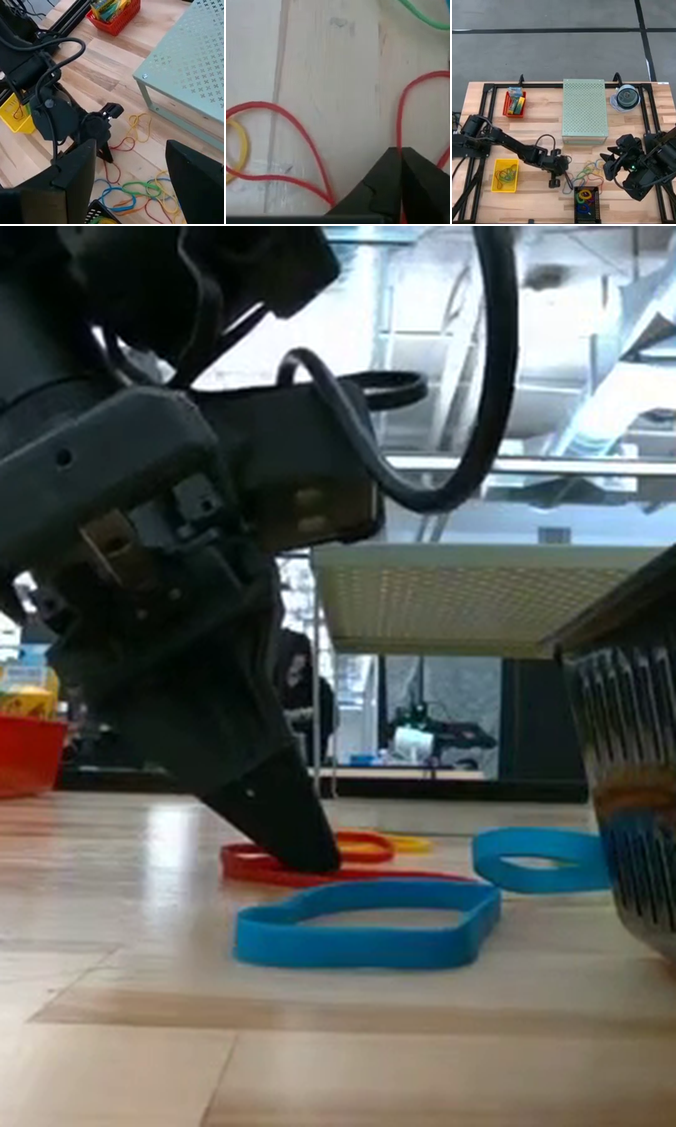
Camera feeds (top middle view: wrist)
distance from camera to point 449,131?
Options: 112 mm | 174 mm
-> 112 mm
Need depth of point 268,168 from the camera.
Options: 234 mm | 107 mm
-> 107 mm
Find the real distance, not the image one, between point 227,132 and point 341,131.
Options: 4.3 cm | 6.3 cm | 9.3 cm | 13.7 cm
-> 4.3 cm
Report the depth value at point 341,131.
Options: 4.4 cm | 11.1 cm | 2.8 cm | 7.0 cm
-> 11.1 cm
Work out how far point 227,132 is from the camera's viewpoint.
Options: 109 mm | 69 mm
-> 109 mm
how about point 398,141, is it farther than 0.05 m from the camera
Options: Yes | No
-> Yes
